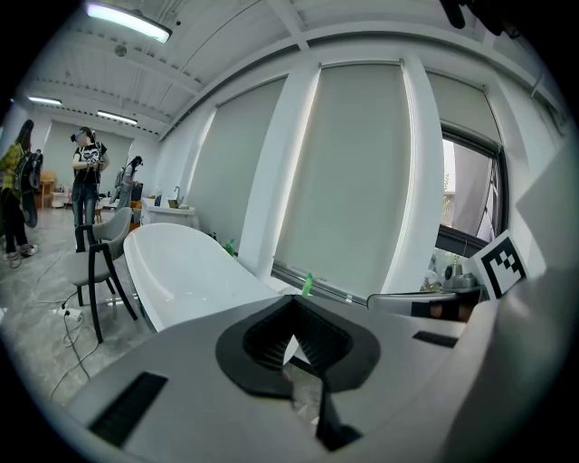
Depth reading at the tub at (181,272) (centimetres)? No need to be exact. 89cm
Does the camera see the spot at (366,235) at a greater distance than the spot at (305,180)? Answer yes or no. no
Which object has the greater depth, the spot at (205,218) or the spot at (400,143)? the spot at (205,218)
Distance of the spot at (355,289) from the lens (centimetres)? No need to be exact. 72cm
